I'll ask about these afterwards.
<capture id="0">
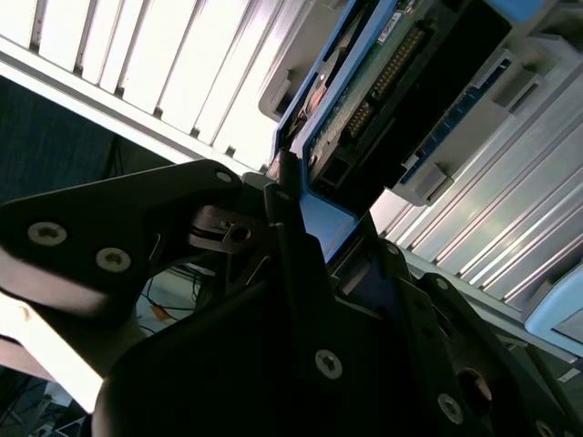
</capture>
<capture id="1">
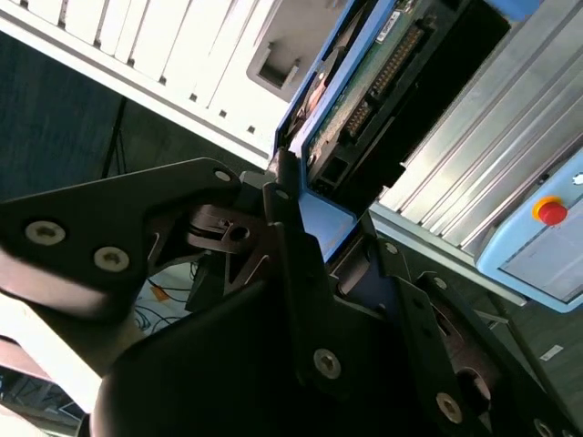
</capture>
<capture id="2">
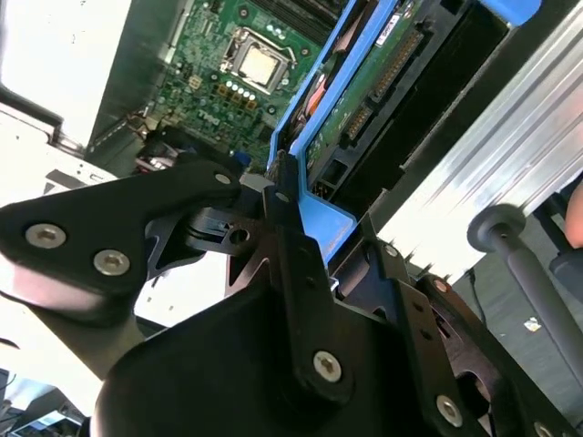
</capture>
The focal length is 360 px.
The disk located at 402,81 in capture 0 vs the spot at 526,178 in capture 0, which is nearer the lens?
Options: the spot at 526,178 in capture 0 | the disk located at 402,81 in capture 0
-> the disk located at 402,81 in capture 0
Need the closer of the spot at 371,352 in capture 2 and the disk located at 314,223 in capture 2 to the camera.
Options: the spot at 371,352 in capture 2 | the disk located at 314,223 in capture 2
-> the spot at 371,352 in capture 2
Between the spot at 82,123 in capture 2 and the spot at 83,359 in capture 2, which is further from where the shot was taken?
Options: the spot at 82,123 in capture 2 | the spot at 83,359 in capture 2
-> the spot at 82,123 in capture 2
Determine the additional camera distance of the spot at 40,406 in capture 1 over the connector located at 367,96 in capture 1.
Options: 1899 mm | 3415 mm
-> 1899 mm
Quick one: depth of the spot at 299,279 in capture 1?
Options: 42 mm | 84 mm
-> 84 mm
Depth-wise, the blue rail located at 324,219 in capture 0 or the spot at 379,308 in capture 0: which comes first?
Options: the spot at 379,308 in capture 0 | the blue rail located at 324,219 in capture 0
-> the spot at 379,308 in capture 0
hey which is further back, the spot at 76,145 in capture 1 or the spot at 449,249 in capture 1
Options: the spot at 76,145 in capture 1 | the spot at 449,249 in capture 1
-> the spot at 76,145 in capture 1
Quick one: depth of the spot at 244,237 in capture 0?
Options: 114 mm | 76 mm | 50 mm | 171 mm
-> 114 mm
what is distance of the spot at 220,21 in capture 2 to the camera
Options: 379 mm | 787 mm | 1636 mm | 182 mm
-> 379 mm
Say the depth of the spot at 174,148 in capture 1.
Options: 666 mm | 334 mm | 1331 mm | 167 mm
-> 1331 mm
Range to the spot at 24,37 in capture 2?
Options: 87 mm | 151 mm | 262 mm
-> 262 mm
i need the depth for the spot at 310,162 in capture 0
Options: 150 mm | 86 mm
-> 150 mm
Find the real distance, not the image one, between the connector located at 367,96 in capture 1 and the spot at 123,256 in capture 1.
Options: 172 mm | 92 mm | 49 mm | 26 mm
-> 92 mm
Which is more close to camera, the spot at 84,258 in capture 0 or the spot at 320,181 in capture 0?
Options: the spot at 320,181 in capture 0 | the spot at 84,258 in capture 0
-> the spot at 84,258 in capture 0
